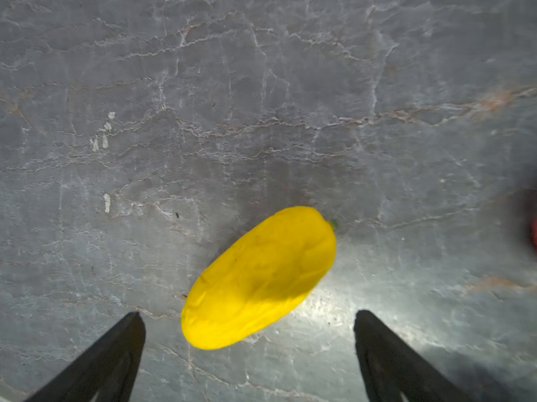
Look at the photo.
Please, the length of the yellow fruit?
A. 11 centimeters
B. 19 centimeters
=> A
